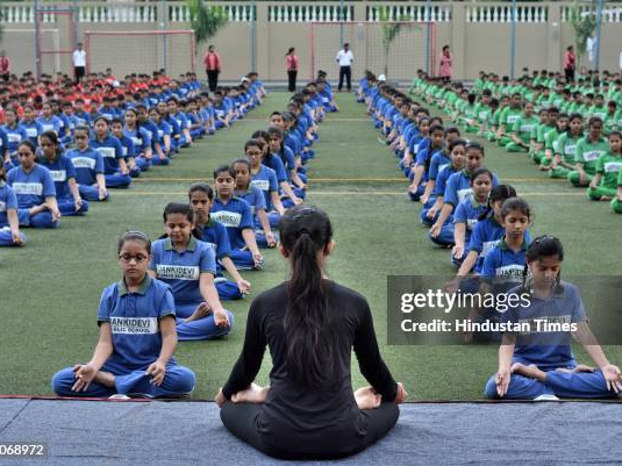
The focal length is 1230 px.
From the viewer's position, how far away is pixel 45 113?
19637mm

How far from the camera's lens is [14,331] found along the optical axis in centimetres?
842

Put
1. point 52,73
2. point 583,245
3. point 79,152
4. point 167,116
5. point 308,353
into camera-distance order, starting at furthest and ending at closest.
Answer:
point 52,73, point 167,116, point 79,152, point 583,245, point 308,353

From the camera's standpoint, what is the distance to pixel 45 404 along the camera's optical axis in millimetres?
6033

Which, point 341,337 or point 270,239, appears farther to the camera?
point 270,239

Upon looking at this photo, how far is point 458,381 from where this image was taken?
7125mm

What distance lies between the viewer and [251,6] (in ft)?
125

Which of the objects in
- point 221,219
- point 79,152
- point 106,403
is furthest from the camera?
point 79,152

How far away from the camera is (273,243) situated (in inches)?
461

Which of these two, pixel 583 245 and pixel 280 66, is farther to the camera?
pixel 280 66

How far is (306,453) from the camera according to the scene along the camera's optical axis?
506cm

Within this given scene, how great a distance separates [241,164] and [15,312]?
2393 millimetres

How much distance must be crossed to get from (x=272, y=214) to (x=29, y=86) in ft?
51.2

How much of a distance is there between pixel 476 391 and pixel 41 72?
3268 cm

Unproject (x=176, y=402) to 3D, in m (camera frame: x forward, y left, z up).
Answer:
(6.16, 0.68, -0.85)

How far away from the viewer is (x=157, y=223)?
13.4 metres

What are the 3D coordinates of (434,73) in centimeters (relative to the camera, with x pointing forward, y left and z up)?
(3928, -394, 509)

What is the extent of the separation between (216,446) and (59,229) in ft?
26.5

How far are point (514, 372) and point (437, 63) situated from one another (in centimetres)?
3619

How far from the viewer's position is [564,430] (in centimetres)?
568

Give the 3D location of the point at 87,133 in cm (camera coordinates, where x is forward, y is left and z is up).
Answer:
(1495, 271, 121)

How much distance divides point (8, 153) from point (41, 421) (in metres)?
11.8

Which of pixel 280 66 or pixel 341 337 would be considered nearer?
pixel 341 337
